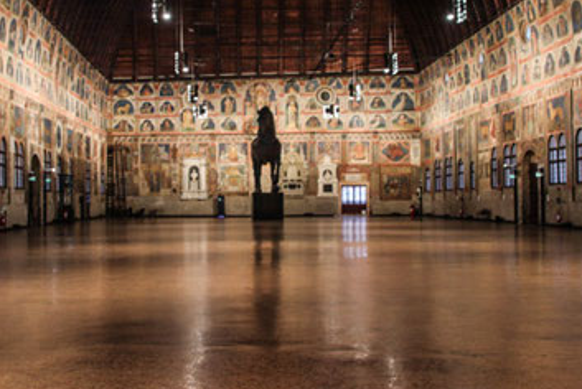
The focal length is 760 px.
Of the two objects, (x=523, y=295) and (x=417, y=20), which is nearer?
(x=523, y=295)

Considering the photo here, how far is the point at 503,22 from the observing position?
129 ft

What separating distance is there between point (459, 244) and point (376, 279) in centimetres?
974

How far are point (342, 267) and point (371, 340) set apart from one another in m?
7.12

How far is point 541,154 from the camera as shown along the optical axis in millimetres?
35497

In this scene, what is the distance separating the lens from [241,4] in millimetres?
53147

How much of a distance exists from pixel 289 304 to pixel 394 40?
164 ft

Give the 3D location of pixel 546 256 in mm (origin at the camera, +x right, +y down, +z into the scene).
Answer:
(5465, 1307, 16775)

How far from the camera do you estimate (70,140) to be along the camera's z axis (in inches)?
1772

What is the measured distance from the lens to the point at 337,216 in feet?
187

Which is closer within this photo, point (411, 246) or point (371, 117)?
point (411, 246)

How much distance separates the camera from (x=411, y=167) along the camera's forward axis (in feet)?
193

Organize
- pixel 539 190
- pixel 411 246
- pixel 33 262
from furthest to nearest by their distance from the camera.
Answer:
pixel 539 190 → pixel 411 246 → pixel 33 262

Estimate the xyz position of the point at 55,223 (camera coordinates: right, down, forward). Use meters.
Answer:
(-12.66, 1.55, 40.74)

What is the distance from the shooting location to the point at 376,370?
228 inches

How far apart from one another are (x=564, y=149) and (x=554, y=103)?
2.18 meters

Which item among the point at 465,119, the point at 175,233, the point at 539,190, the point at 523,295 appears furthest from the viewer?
the point at 465,119

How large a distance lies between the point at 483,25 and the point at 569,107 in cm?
1161

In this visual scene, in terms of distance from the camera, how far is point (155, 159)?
5857cm

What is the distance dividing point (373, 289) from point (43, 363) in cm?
559

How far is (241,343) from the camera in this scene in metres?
6.79

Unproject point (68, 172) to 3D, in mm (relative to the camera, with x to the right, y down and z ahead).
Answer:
(-13197, -1318, 44815)

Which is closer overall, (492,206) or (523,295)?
(523,295)
